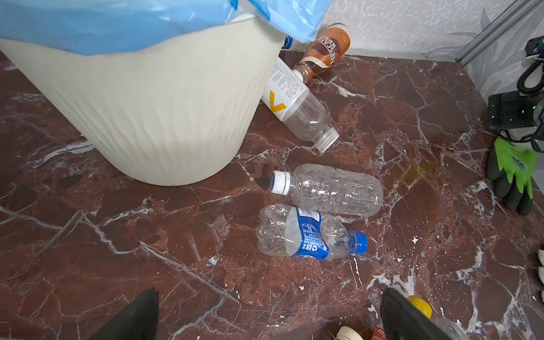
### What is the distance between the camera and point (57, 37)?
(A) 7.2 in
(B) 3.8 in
B

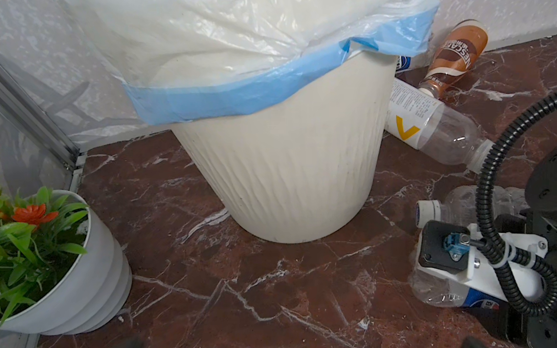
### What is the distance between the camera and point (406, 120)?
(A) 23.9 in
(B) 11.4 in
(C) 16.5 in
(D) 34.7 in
C

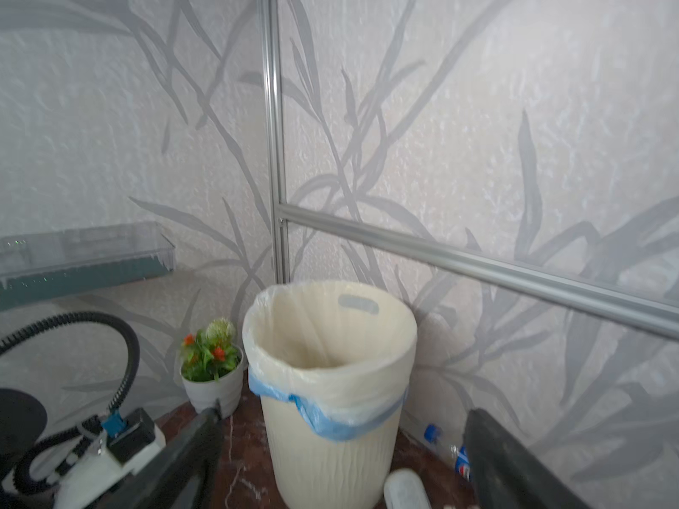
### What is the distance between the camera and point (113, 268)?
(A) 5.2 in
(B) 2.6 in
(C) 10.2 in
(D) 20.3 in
D

